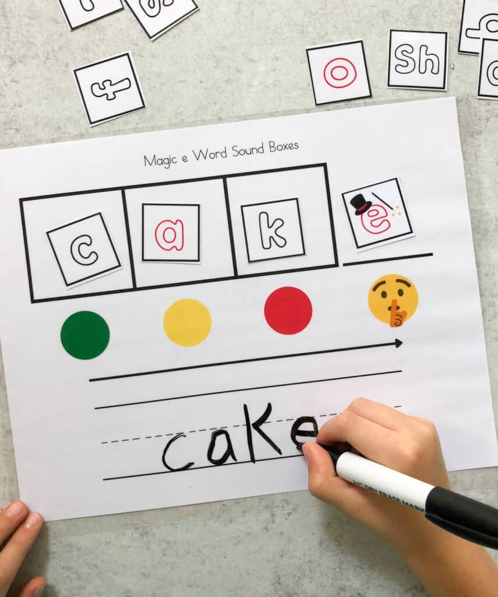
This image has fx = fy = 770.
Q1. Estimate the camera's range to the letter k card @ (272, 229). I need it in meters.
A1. 0.449 m

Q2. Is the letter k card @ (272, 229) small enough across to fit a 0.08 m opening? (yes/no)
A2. yes

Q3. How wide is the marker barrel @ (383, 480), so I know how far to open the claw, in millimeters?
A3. 14 mm

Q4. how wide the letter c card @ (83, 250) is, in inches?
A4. 1.4 in

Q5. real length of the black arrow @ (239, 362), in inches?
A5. 7.2 in

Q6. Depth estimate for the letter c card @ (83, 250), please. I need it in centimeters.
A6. 45.0 cm

